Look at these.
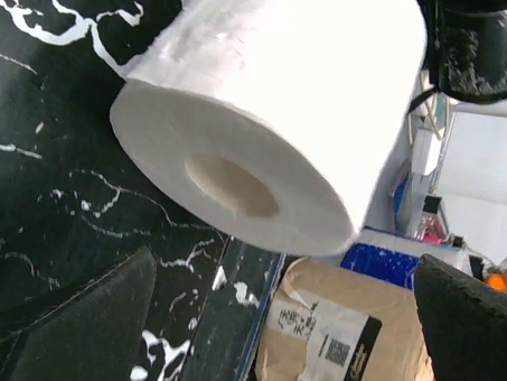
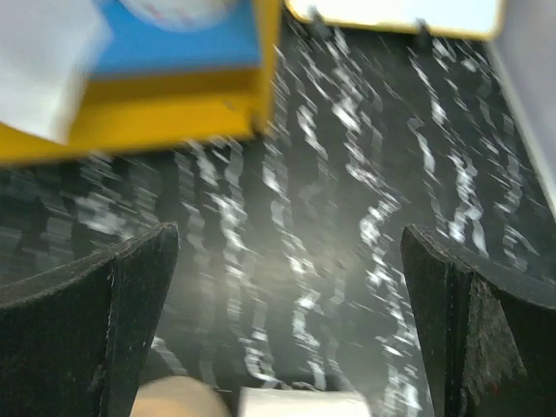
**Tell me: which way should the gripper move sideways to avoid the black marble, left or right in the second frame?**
left

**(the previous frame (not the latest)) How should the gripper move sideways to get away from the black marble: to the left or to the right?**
right

